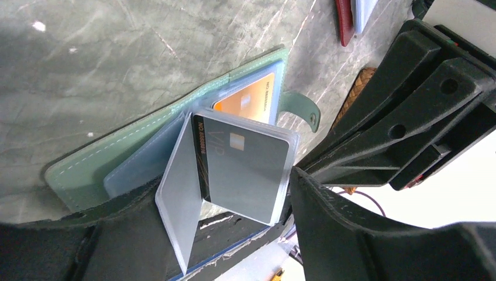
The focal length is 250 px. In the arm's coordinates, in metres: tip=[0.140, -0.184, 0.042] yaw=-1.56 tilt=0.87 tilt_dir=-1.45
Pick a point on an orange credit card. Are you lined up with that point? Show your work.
Orange credit card: pixel (248, 102)
Spot straight below the gripper: (225, 163)
Error right in the picture: about 0.041 m
Error up in the picture: about 0.014 m
Picture right, in the arm's axes = (cos(yaw), sin(yaw)) = (cos(-1.56), sin(-1.56)) = (0.011, -1.000)
Picture up, in the arm's axes = (-sin(yaw), cos(yaw)) = (1.000, 0.011)
Move = error right * picture right + error up * picture up = 0.041 * (0.011, -1.000) + 0.014 * (1.000, 0.011) = (0.014, -0.041) m
New position = tip + move = (0.140, -0.184) + (0.014, -0.041) = (0.154, -0.225) m
Length of the move = sqrt(0.014^2 + (-0.041)^2) = 0.043 m
Lined up (within 0.02 m)? 0.043 >= 0.02, so no
